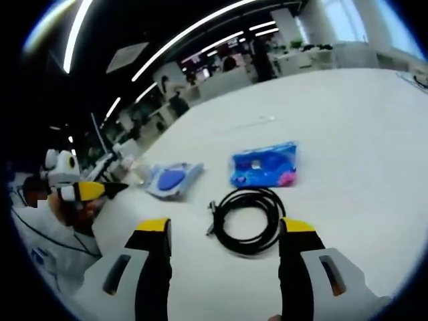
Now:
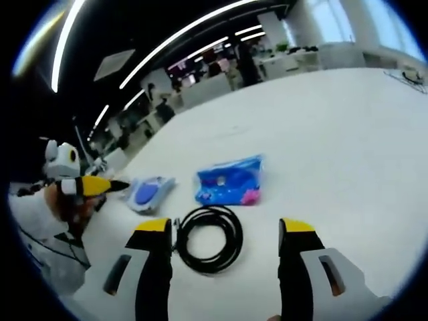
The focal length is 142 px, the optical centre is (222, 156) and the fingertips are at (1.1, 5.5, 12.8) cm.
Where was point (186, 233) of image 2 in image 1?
[223, 215]
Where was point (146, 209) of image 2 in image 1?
[173, 194]
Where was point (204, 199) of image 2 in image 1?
[239, 182]
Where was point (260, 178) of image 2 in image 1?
[296, 162]
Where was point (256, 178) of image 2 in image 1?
[292, 161]
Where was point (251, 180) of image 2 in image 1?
[286, 164]
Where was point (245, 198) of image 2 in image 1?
[282, 180]
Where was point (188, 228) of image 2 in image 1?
[225, 210]
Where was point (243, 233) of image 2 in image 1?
[283, 213]
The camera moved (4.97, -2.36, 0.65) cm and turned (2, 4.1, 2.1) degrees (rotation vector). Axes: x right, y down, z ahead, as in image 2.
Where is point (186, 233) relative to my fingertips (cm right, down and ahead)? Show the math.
In image 1: (223, 215)
Lens distortion: too large to triangulate
Estimated depth ≈ 20.4 cm
Right of the camera ≈ -5.8 cm
Down from the camera ≈ 12.7 cm
Offset = (right, down, depth) − fingertips = (-5.8, 12.7, 20.4) − (1.1, 5.5, 12.8) = (-6.9, 7.2, 7.6) cm
If I closed now, would that point be between the fingertips? no
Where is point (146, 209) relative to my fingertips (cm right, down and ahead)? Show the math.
In image 1: (173, 194)
Lens distortion: too large to triangulate
Estimated depth ≈ 29.2 cm
Right of the camera ≈ -18.3 cm
Down from the camera ≈ 13.0 cm
Offset = (right, down, depth) − fingertips = (-18.3, 13.0, 29.2) − (1.1, 5.5, 12.8) = (-19.4, 7.5, 16.4) cm
If I closed now, would that point be between the fingertips? no
